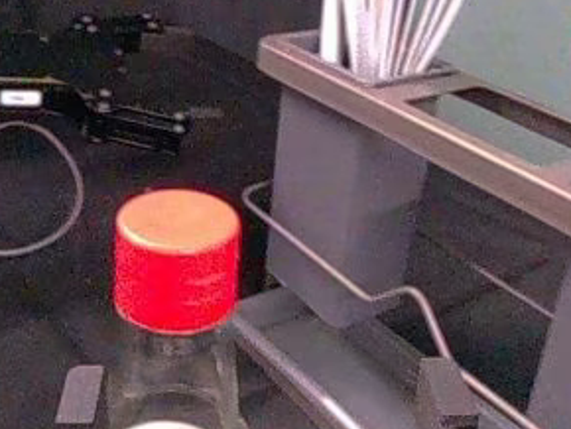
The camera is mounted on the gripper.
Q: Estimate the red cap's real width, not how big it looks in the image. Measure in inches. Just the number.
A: 1.1
